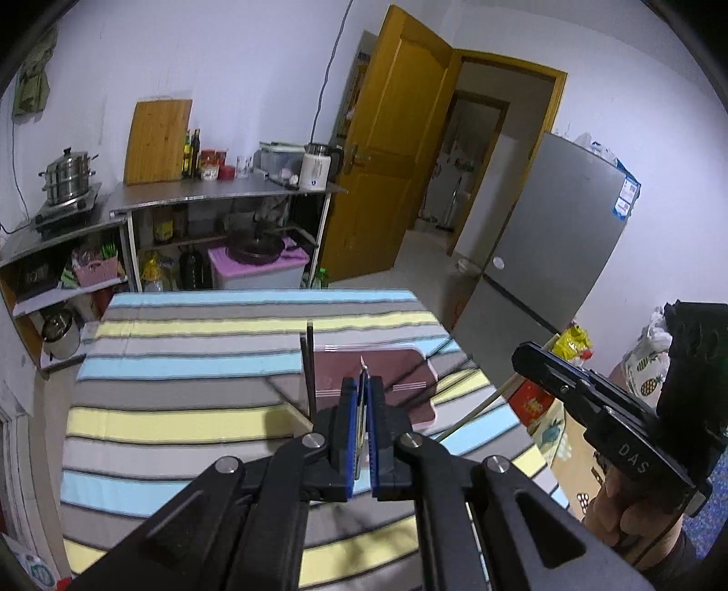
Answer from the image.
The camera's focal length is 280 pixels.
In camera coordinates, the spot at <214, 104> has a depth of 100.6 centimetres.
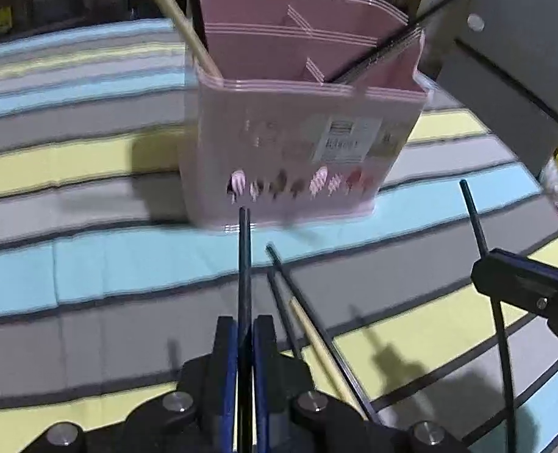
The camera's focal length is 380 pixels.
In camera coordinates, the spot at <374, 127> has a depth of 21.8 centimetres.
